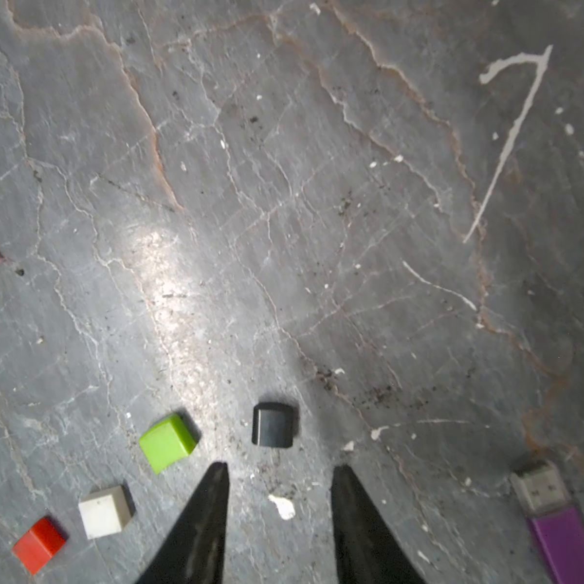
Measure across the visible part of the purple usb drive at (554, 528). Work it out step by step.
Physical size ≈ 1.8 cm
Opposite edges: (534, 537), (580, 517)
Size in pixels = √((580 − 534)² + (537 − 517)²) = 50 px
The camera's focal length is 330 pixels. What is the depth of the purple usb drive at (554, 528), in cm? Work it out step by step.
Distance = focal length × physical size ÷ size in pixels = 330 × 1.8 ÷ 50 = 11.9 cm
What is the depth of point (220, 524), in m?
0.090
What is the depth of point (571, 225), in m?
0.121
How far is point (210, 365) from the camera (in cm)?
14.2
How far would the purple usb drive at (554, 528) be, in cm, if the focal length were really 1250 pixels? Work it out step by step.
Distance = focal length × physical size ÷ size in pixels = 1250 × 1.8 ÷ 50 = 45.0 cm
